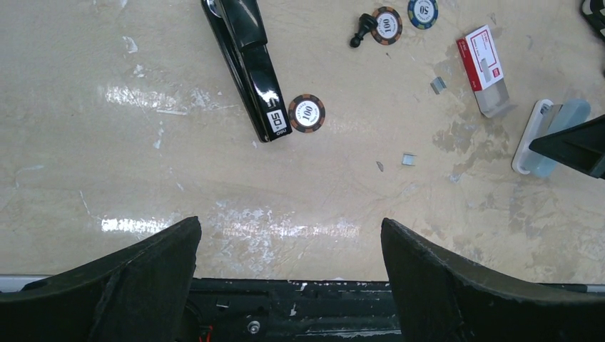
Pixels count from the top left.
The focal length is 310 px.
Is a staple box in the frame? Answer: Yep
